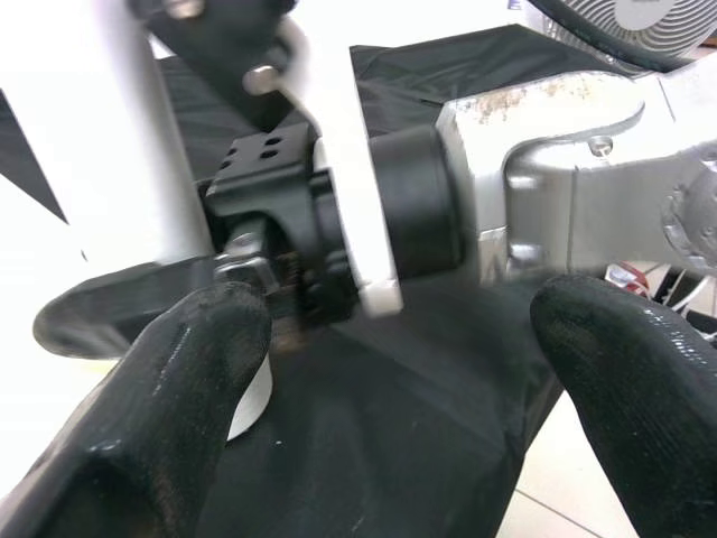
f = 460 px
Can you tell how much farther the camera is from the point at x=368, y=447 than from the point at x=663, y=196? (Unit: cm) Answer: 6.8 centimeters behind.
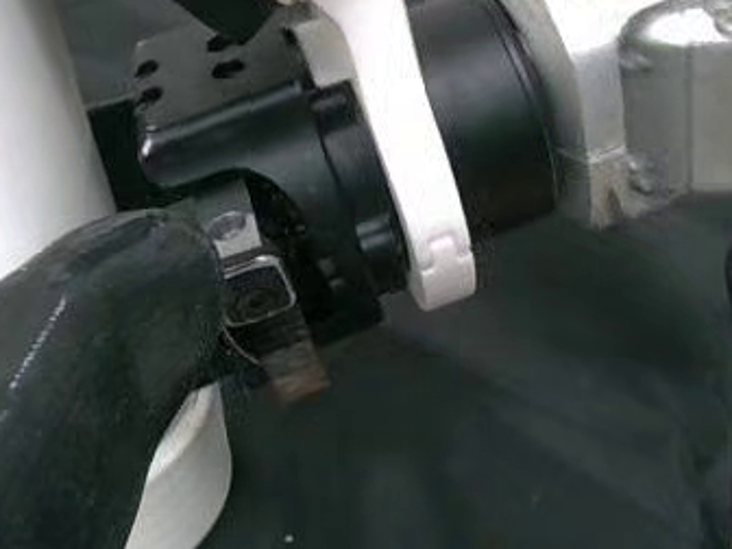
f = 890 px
Can you tell how much farther the camera is from the point at x=386, y=216 than from the point at x=153, y=415? (Unit: cm) Answer: 6.2 centimeters behind.
